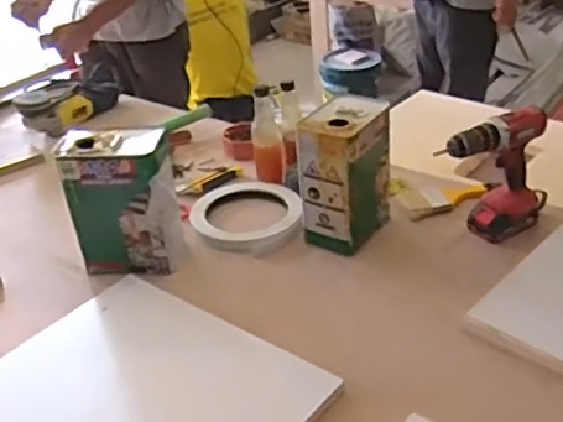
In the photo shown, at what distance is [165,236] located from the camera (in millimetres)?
1174

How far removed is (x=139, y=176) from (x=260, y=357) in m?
0.34

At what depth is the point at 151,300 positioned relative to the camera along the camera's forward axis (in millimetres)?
1082

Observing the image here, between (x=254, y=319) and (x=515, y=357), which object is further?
(x=254, y=319)

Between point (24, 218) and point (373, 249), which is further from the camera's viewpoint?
point (24, 218)

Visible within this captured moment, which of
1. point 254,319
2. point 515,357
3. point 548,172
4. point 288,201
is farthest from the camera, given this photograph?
point 548,172

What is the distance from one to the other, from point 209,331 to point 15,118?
100.1cm

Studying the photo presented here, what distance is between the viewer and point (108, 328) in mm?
1031

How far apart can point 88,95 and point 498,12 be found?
1487 millimetres

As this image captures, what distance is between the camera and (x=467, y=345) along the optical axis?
1003 mm

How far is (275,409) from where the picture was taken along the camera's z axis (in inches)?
34.51

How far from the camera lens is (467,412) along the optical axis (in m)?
0.97

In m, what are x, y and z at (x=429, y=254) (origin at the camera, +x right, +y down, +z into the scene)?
(0.260, 0.076, 1.200)

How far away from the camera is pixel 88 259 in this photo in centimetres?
118.2

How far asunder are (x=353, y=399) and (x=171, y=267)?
429 mm

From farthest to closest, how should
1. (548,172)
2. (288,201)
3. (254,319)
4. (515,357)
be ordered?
(548,172) → (288,201) → (254,319) → (515,357)

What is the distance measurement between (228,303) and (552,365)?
0.54 metres

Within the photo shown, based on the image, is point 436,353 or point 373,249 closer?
point 436,353

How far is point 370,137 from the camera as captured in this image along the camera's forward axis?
1.13 metres

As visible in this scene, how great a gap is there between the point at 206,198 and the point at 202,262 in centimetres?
15.4

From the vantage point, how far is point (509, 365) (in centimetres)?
95.2

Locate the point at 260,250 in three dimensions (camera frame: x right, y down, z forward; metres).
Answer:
(-0.036, 0.070, 1.226)

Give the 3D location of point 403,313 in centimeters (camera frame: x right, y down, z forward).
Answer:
(19.1, 16.1, 107.0)
